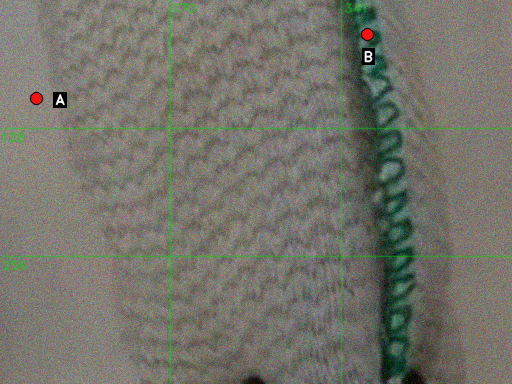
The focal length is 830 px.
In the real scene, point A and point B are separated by fifteen centimetres, point to point.
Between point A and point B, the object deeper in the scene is point A.
